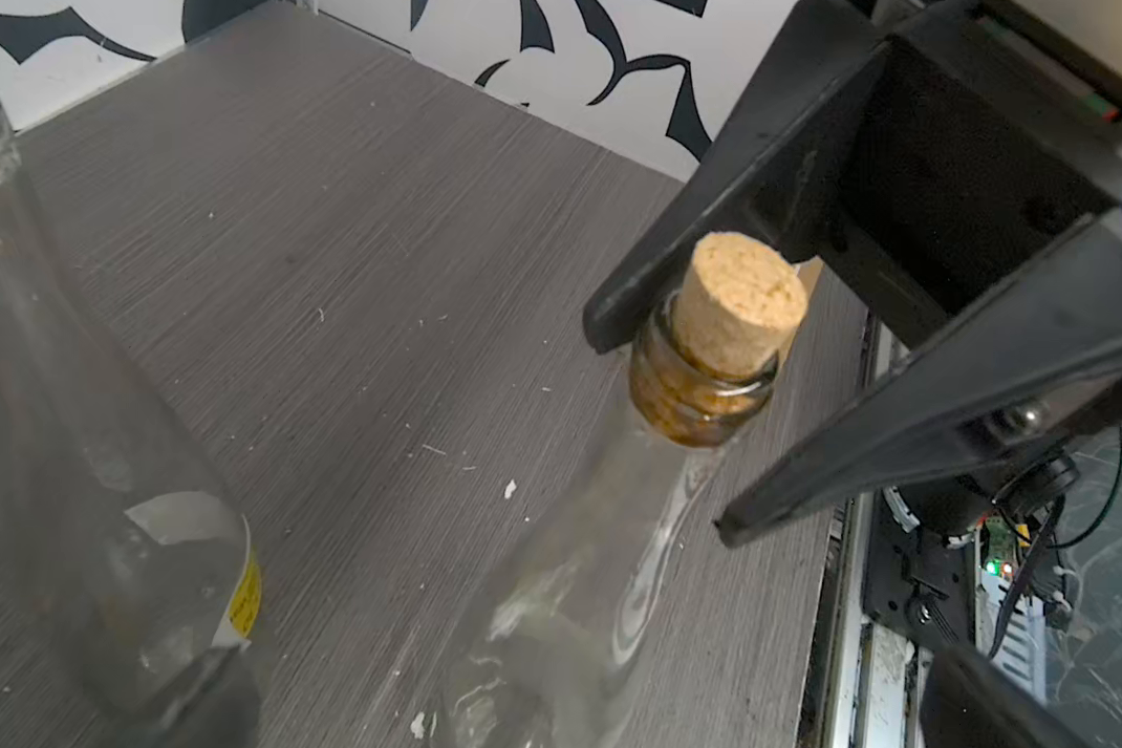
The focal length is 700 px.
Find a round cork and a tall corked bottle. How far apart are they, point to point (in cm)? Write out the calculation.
Round cork: pixel (741, 302), depth ≈ 12.6 cm
Tall corked bottle: pixel (120, 520), depth ≈ 22.0 cm
Gap across the image ≈ 18.4 cm
Depth gap = 22.0 − 12.6 = 9.4 cm
Straight-line distance = √(gap across the image² + depth gap²) = √(18.4² + 9.4²) = 20.7 cm
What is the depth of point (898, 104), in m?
0.147
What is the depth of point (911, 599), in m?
0.460
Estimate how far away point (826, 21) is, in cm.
14.6
